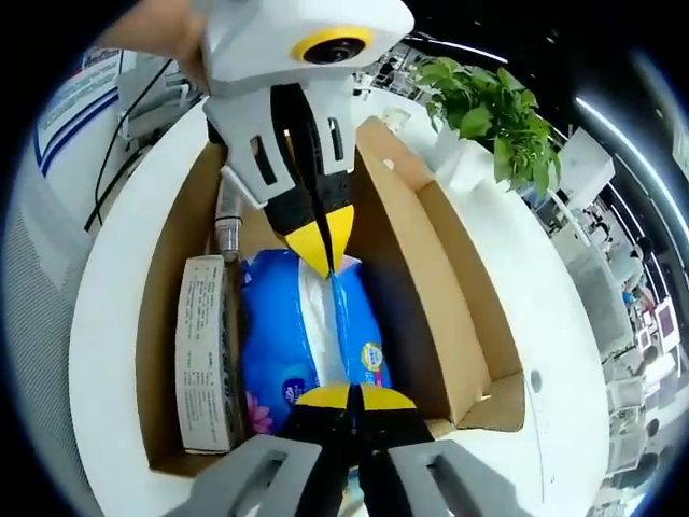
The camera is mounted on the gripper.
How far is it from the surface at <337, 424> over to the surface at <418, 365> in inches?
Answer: 2.8 inches
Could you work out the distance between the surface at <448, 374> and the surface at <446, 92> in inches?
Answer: 19.6 inches
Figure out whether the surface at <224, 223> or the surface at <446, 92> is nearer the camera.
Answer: the surface at <224, 223>
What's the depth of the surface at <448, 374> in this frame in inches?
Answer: 4.5 inches
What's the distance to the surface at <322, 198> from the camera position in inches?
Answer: 4.8 inches
